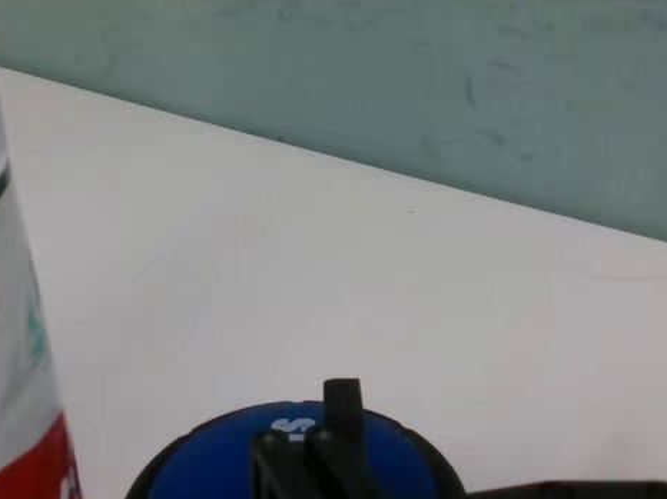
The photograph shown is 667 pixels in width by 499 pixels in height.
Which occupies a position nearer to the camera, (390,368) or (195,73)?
(390,368)

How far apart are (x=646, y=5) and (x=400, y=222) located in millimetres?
131

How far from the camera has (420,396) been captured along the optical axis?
0.28 m

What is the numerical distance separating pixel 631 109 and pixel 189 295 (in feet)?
0.63

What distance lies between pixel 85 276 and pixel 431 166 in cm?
17.5

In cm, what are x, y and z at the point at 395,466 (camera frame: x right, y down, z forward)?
(1.4, 4.9, 19.4)

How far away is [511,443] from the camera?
25.7 cm

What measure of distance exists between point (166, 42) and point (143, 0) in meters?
0.03

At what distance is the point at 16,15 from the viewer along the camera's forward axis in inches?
23.56

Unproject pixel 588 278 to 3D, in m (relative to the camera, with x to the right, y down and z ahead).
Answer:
(0.099, 0.011, 0.340)

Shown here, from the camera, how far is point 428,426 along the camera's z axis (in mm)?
265

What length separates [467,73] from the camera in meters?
0.40

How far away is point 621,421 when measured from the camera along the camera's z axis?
0.869 ft

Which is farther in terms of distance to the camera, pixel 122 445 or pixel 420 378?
pixel 420 378

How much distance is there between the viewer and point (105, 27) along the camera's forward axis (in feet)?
1.79

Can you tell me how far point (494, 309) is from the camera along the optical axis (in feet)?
1.06

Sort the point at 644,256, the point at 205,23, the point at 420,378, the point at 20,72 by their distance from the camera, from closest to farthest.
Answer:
the point at 420,378 → the point at 644,256 → the point at 205,23 → the point at 20,72

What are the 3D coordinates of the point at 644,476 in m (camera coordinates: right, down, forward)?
(0.086, 0.063, 0.243)

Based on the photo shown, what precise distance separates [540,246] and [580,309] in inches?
1.94

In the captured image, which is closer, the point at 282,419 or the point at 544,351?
the point at 282,419

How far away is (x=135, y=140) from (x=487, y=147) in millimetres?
201

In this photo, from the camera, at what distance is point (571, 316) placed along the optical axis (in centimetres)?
31.6

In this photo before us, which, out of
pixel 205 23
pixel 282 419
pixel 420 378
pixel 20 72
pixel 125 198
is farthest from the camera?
pixel 20 72
